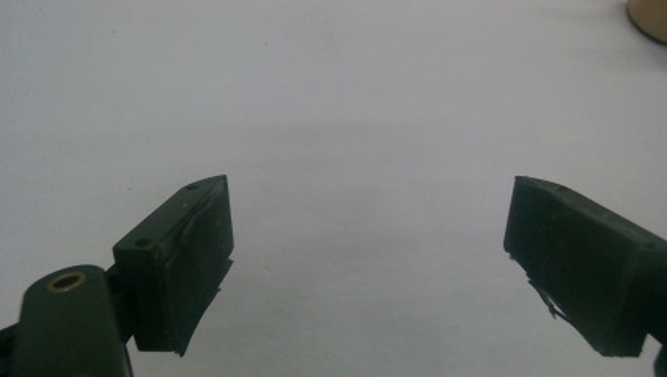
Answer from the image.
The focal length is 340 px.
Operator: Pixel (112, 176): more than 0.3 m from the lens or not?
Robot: No.
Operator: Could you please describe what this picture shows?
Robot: Two dark gripper fingers are held apart over a plain, pale grey surface, with part of a rounded brown object at the upper right edge.
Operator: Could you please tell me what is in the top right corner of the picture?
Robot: Part of a rounded brown object
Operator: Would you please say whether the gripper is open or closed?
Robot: Open
